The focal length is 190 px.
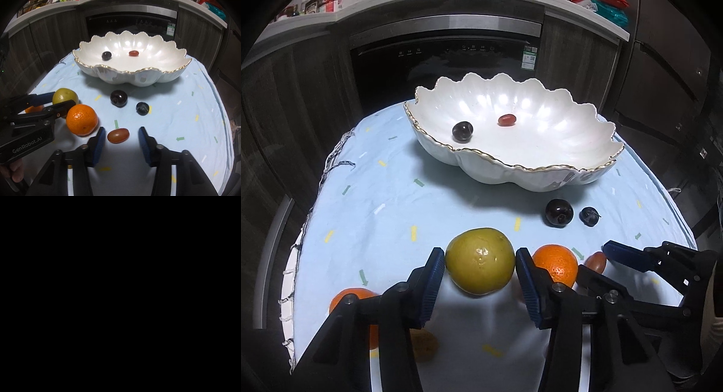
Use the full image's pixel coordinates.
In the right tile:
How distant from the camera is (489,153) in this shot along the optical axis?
219 mm

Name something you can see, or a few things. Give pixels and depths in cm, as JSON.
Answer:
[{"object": "orange", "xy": [557, 265], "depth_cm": 10.4}, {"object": "dark plum", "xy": [463, 131], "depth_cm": 21.7}, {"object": "brownish fruit", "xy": [424, 347], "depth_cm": 8.4}, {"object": "yellow-green citrus fruit", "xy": [481, 260], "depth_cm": 10.0}, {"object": "white scalloped bowl", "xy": [542, 178], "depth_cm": 13.3}, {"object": "red grape tomato", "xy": [507, 120], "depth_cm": 25.7}]

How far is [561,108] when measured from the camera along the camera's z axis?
0.268 m

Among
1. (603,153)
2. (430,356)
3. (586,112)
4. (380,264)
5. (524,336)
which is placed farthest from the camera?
(586,112)

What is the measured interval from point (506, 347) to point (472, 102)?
32.6cm

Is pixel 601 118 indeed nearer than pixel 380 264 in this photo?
No

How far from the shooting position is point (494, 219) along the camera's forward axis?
16.8 centimetres

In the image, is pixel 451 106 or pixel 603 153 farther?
pixel 451 106

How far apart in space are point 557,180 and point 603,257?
0.080 m

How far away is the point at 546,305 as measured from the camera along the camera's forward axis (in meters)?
0.064

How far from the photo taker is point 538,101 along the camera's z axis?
0.285 m

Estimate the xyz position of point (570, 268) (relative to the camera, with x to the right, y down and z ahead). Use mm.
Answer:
(60, 41, 106)

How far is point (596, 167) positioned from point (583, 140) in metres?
0.132

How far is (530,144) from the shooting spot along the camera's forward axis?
0.237 metres

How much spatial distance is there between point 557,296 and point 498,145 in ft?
0.659

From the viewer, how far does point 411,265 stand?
0.444 feet

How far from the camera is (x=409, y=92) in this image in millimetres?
477

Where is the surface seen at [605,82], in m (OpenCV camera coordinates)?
(0.473, -0.459, 0.457)
